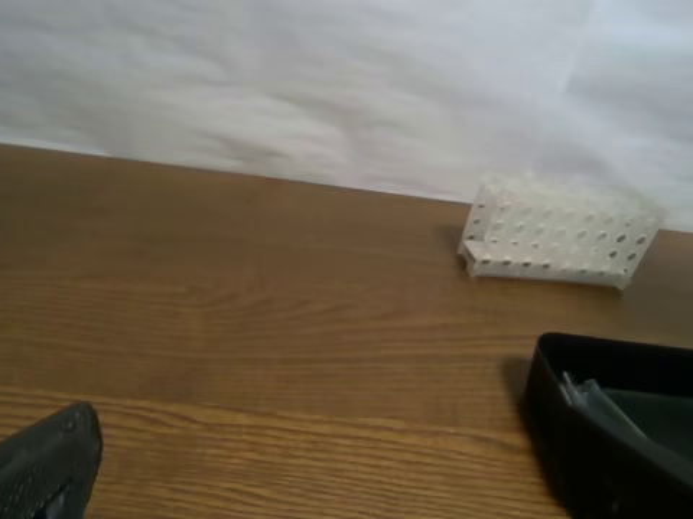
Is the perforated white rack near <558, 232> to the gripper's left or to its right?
right

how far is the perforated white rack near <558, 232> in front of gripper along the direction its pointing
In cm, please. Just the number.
37.0

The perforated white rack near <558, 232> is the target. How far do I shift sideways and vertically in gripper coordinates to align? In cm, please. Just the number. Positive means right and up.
(20.7, -10.8)

